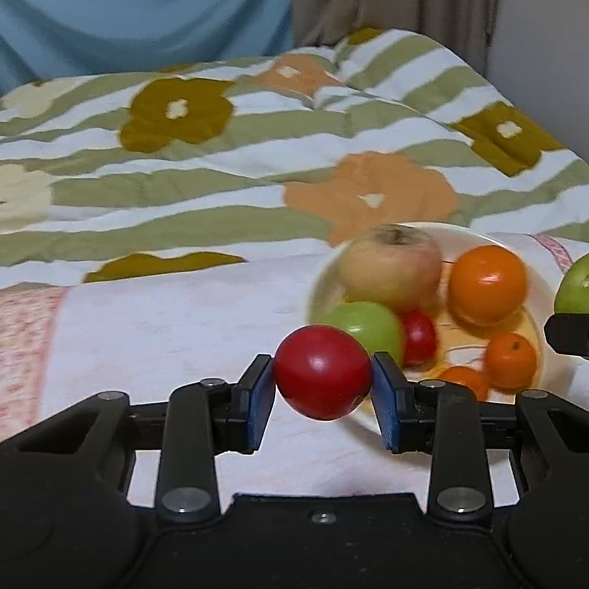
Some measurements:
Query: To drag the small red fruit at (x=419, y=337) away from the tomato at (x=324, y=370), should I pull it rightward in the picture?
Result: yes
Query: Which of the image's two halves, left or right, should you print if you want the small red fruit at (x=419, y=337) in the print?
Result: right
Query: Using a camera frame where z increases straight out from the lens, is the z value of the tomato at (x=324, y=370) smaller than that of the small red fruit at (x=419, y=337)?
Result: yes
